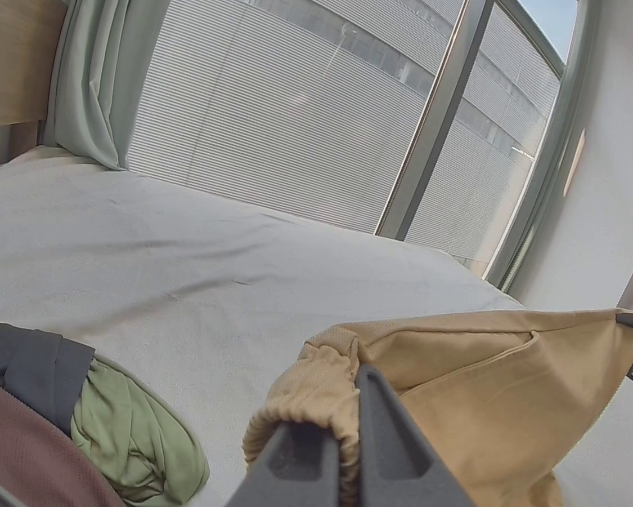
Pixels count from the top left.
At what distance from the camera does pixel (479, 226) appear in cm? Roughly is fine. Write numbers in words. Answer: One hundred seventy-five centimetres.
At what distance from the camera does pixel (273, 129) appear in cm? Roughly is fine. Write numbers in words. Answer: One hundred sixteen centimetres.
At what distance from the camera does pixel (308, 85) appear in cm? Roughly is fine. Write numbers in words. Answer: One hundred thirteen centimetres.
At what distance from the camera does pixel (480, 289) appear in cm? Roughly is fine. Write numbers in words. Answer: One hundred fourteen centimetres.
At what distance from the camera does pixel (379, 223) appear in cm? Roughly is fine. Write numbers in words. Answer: One hundred fifty-seven centimetres.
